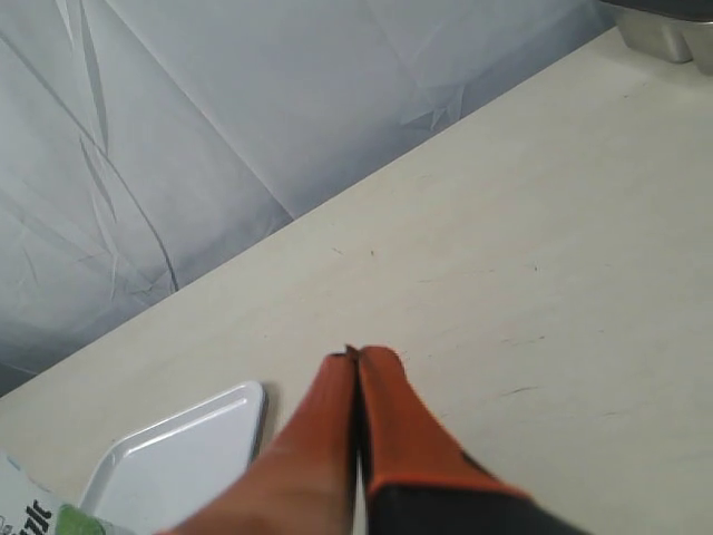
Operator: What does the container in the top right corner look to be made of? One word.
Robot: Metal
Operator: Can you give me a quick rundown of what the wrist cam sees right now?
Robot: The camera looks down at a pale tabletop with a greyish-white sheet hanging behind it. Orange-red gripper fingers come in from the bottom, next to a shallow white tray and part of a white and green item with dark lettering at the lower left. A metallic container is cut off at the top right corner.
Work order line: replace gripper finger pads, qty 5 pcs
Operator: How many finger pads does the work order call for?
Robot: 5 pcs
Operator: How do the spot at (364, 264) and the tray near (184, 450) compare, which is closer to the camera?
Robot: Closer: the tray near (184, 450)
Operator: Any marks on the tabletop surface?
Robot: Yes, it has a few small dark scuffs and scratches.
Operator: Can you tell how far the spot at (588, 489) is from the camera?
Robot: Looks like 265 mm.
